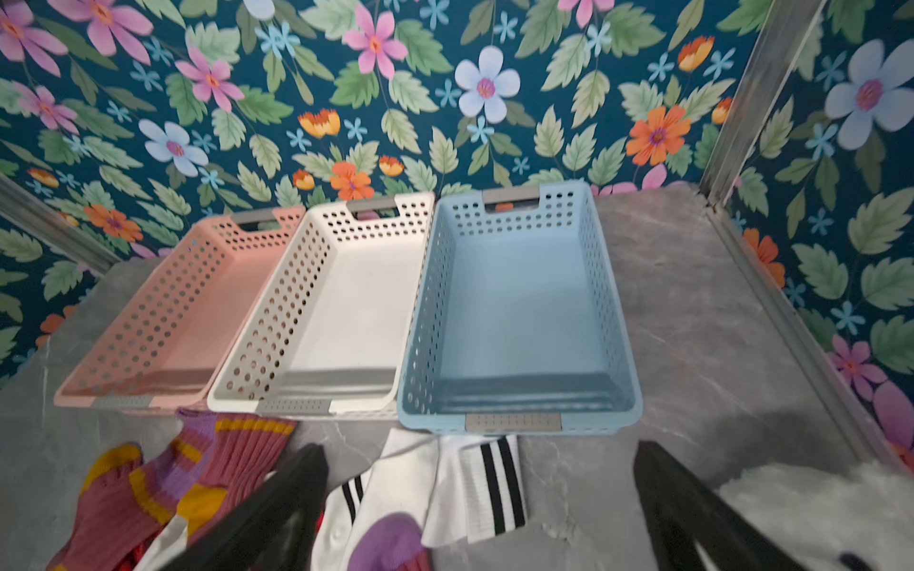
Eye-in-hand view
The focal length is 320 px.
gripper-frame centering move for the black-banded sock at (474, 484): right: 0.1 centimeters / down: 22.6 centimeters
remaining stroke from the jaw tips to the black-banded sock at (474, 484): 13.7 centimeters
